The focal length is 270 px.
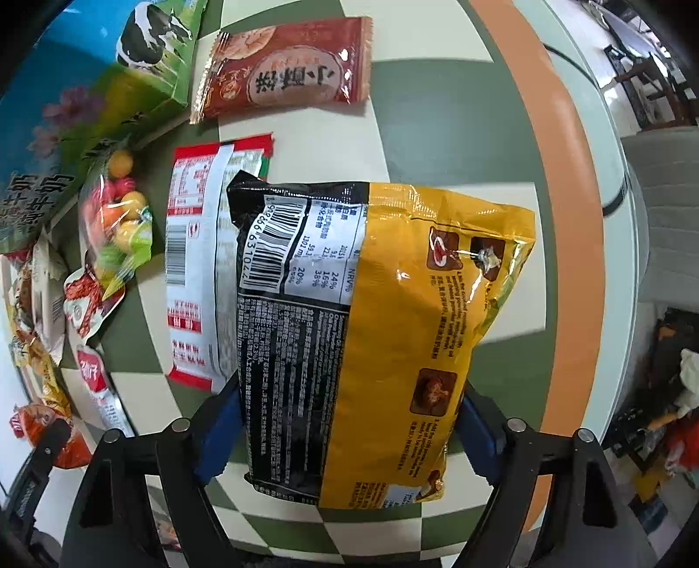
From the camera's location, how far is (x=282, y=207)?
85 mm

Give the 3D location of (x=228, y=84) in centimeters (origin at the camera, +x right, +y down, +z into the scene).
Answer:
(-5.6, -10.1, 8.8)

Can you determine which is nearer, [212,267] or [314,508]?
[212,267]

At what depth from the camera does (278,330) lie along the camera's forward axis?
0.083m

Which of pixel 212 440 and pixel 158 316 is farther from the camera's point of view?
pixel 158 316

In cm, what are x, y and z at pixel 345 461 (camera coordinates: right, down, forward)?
(0.0, 6.1, 8.7)

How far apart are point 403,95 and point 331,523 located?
0.274m

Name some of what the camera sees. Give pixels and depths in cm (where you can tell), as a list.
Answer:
- small candy bag [117,218]
- red-and-white packet [196,261]: 11.3 cm
- large yellow-and-black bag [371,328]: 8.0 cm
- brown pastry packet [288,70]: 8.5 cm

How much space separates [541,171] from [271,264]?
12.9cm

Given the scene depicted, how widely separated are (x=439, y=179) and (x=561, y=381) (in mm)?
128

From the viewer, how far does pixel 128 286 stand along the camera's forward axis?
0.131m

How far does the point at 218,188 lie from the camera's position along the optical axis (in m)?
0.105

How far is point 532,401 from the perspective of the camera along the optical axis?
0.115 metres

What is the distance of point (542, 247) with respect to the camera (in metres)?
0.101

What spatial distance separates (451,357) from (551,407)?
10.6cm

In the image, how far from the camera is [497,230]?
0.082 metres

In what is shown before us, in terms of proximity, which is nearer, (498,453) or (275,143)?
(498,453)

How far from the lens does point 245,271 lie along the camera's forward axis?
8.1 centimetres
